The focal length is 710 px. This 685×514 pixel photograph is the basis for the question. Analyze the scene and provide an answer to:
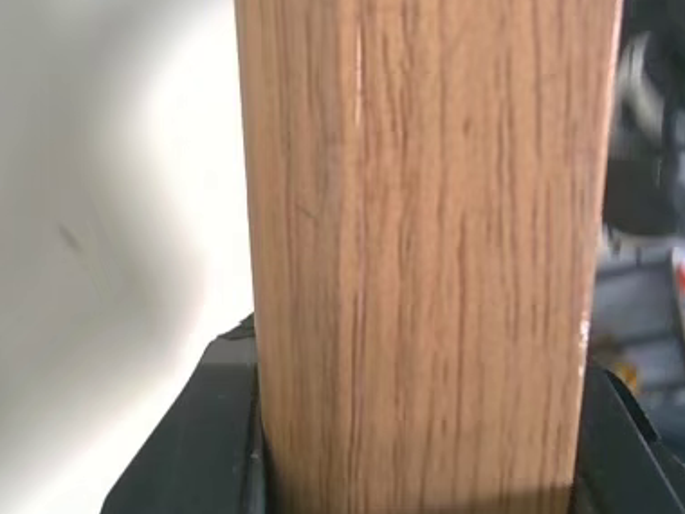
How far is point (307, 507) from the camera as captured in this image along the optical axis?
0.062 m

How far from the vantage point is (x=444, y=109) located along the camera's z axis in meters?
0.055

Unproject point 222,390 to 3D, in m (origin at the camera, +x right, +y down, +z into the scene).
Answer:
(-0.012, 0.014, 0.073)

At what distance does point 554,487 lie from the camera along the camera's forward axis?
63mm

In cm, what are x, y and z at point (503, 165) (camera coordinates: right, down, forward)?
(1.3, -0.7, 5.6)

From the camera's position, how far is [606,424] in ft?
0.232

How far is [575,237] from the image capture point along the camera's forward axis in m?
0.058

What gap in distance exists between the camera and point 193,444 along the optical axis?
0.214 ft

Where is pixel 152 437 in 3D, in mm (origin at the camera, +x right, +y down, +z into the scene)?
(-18, 17, 67)

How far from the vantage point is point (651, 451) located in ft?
0.225

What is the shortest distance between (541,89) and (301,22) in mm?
19

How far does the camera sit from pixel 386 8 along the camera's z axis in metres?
0.053

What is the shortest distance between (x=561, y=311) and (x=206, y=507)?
34mm

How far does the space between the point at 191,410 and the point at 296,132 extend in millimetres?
31

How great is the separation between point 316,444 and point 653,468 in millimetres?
31

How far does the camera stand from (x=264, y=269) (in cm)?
6.3

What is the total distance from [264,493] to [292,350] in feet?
0.049
